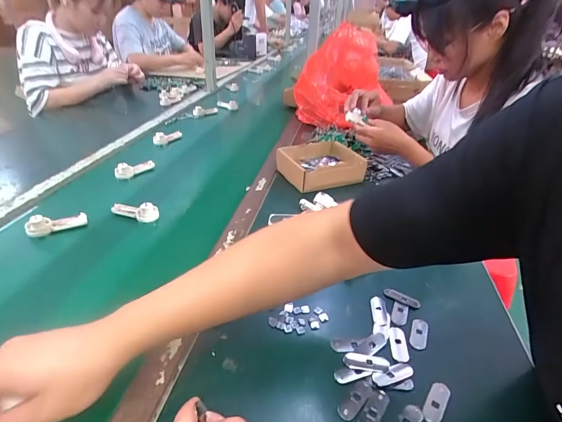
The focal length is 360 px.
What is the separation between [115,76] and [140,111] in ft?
0.577

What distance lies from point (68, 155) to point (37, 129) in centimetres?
15.5

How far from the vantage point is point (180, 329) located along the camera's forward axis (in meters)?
0.346

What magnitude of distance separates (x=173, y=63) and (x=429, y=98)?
3.934 ft

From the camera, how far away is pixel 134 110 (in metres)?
1.392

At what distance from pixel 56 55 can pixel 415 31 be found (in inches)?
43.54

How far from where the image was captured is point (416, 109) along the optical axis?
3.538ft

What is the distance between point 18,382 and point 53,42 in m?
1.230

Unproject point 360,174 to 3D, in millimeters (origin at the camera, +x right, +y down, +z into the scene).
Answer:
(179, -82, 803)

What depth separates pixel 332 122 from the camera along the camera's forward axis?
109.5 centimetres

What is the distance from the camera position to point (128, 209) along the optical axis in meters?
0.675

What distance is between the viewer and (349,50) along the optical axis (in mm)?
1149

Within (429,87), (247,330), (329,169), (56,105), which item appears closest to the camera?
(247,330)

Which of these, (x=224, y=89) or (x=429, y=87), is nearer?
(x=429, y=87)

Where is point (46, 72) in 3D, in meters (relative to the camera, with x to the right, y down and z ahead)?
(-0.759, -0.449, 1.159)

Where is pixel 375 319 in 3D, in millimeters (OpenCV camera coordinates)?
(125, 143, 474)

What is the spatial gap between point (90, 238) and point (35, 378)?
0.352 metres

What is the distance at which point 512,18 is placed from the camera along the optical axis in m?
0.716

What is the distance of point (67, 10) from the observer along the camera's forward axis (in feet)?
3.629

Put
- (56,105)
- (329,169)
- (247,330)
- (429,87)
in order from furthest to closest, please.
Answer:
(56,105) → (429,87) → (329,169) → (247,330)

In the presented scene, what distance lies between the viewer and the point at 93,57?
4.192ft

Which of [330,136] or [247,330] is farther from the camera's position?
[330,136]

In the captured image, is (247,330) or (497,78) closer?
(247,330)
